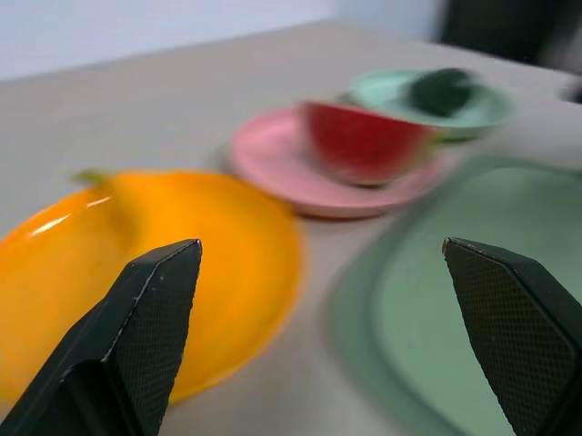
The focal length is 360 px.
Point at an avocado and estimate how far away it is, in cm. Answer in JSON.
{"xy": [441, 91], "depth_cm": 42.8}
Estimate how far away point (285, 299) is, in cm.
20.1
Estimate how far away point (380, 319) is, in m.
0.201
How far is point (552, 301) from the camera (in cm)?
6.5
